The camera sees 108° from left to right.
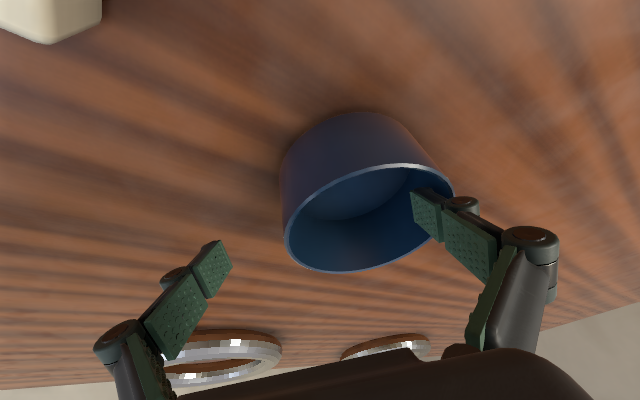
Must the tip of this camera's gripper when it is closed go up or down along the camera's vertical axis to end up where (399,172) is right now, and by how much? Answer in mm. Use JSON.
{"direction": "up", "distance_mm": 45}

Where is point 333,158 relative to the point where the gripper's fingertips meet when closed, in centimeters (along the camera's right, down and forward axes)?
(0.9, -4.4, -4.7)

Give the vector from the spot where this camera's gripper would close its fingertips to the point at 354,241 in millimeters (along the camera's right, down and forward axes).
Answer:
(33, 15, 38)

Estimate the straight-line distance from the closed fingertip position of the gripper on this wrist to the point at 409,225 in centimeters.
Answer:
7.7

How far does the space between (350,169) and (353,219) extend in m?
0.117

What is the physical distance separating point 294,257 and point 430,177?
0.352ft

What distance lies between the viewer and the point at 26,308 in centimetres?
27.0

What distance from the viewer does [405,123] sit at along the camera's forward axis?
167 millimetres

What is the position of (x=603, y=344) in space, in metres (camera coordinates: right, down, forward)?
(2.047, 1.044, 1.686)

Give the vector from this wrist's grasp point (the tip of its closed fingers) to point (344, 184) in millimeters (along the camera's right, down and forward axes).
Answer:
(22, -35, 25)

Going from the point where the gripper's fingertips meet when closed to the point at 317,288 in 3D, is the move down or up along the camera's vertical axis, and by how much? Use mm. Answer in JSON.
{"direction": "down", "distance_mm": 112}

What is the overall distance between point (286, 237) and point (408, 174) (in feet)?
0.387

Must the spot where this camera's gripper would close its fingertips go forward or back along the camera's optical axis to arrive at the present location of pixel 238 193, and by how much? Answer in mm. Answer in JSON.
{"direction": "forward", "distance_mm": 22}

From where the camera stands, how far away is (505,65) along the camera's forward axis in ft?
0.483

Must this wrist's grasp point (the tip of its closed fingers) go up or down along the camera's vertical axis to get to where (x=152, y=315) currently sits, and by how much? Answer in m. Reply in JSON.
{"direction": "down", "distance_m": 0.029}

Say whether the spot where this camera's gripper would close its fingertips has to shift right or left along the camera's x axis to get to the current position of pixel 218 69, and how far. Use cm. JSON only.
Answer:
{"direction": "left", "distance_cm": 5.2}

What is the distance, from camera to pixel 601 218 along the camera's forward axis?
32.7 centimetres

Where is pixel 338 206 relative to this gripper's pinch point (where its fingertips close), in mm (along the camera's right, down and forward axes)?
(19, -16, 44)

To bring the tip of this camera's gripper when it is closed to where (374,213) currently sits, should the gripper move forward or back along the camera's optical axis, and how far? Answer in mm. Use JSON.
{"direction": "forward", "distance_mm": 50}

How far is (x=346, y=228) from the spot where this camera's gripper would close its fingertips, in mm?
55
